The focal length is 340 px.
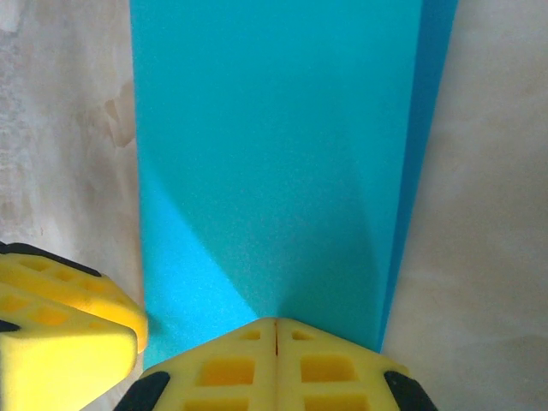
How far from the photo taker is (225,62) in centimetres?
9.4

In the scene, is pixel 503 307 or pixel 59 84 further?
pixel 59 84

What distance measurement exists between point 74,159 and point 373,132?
174 mm

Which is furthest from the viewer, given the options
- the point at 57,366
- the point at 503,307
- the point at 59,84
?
the point at 59,84

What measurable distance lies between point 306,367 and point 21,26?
270 mm

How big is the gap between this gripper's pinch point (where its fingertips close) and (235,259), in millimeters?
25

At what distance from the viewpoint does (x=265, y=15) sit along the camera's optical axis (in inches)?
3.24

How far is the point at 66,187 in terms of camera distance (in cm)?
19.6

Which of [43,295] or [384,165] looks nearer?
[384,165]

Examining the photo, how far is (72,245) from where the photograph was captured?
200 millimetres

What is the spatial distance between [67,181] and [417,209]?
0.197 m

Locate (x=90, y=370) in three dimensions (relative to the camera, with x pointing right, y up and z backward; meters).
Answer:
(-0.058, -0.051, -0.105)

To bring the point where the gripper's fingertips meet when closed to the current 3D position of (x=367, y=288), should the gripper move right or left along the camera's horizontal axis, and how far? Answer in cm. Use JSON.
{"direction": "right", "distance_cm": 2.0}

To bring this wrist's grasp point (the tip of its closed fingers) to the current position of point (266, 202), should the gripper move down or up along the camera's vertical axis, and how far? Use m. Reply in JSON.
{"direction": "up", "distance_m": 0.037}

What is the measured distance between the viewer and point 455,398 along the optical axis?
2.60 inches

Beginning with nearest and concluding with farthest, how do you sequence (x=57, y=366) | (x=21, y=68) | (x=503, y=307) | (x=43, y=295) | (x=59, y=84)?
(x=503, y=307)
(x=57, y=366)
(x=43, y=295)
(x=59, y=84)
(x=21, y=68)

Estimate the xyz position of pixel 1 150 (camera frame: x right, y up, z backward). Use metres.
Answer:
(-0.240, 0.052, -0.293)

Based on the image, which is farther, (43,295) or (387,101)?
(43,295)

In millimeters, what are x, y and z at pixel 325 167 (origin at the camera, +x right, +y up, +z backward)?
(12, 10, -77)

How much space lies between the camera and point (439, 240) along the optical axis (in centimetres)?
6.5

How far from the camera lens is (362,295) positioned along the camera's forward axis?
0.075 m

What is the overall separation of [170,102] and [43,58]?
0.142 m

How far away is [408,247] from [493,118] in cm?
2.8

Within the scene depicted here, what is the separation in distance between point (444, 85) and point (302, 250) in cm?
4.7

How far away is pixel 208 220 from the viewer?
0.110 metres

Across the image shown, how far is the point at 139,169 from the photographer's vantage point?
135mm

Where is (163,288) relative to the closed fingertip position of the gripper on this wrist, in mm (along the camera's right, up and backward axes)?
(-45, 3, -41)
